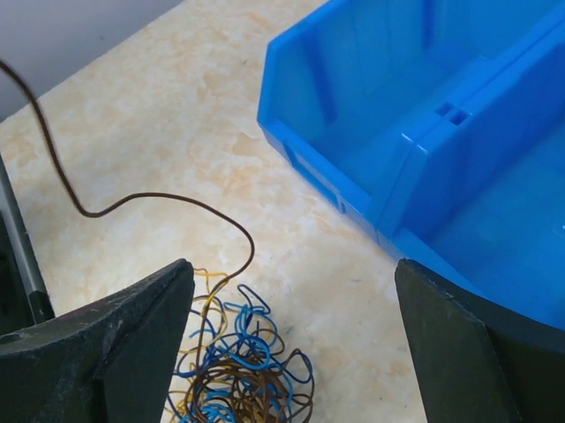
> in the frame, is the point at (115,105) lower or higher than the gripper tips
higher
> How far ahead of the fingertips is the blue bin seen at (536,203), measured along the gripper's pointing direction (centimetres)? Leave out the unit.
11.7
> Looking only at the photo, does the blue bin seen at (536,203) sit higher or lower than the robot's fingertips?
higher
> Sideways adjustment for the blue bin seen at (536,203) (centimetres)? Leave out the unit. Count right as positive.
18.4
